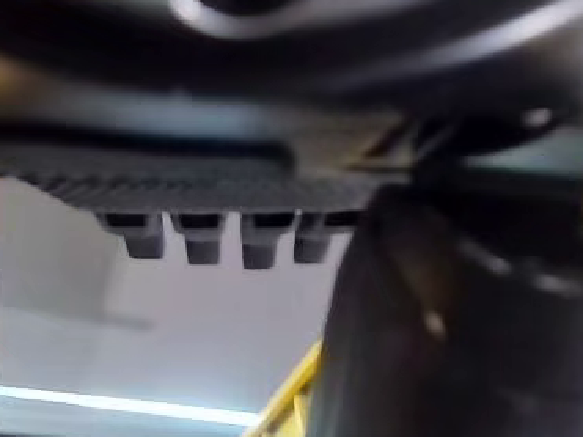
Query: What distance separates the point at column 252, row 197 from the camera?
Result: Roughly 73 millimeters.
Query: Camera distance of the point at column 346, row 312?
Result: Approximately 62 millimeters.
Query: How far is it from the point at column 249, row 18 over to the point at column 252, row 197?
Result: Just about 29 millimeters.
Query: So how far away from us is the point at column 379, row 219 in this picture?
Result: Approximately 62 millimeters.
Query: Report the depth value at the point at column 313, row 121.
Result: Roughly 53 millimeters.
Query: How far away from the viewer does the point at column 84, row 181 sit?
Result: 68 millimeters from the camera.
